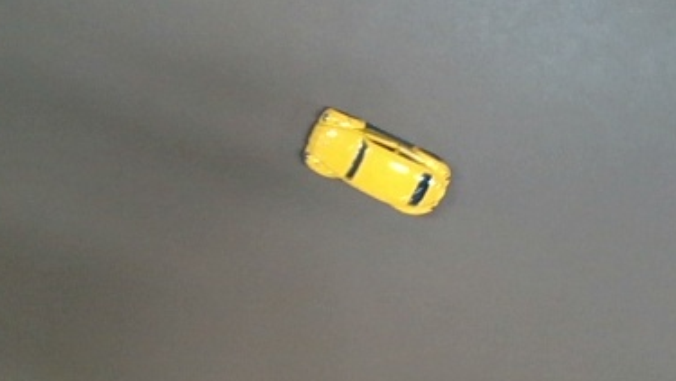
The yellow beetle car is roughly 4 cm across.
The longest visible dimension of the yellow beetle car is 10 cm.
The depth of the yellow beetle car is 49 cm.
